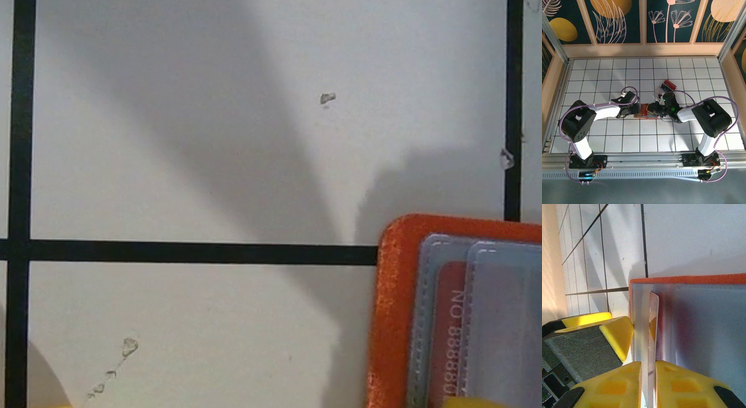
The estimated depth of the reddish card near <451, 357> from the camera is 9.5cm.
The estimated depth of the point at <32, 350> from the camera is 8.6cm.
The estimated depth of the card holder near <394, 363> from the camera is 9.6cm.
